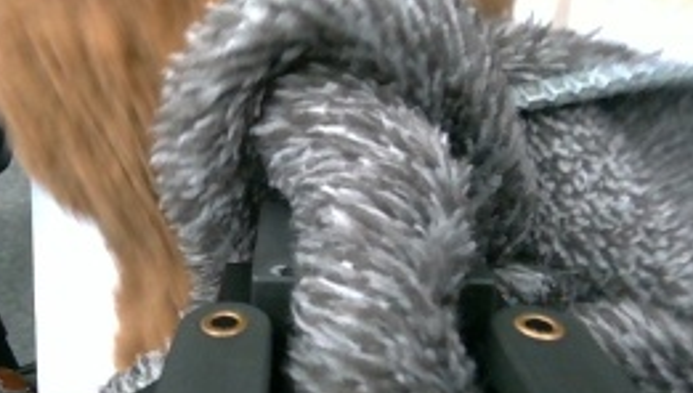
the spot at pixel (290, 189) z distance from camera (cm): 8.5
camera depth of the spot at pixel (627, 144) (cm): 11.9
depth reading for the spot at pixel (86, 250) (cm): 36.6
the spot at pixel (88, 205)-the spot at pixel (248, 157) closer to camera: spot at pixel (248, 157)
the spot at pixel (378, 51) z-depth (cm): 8.7
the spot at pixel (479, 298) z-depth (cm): 8.3
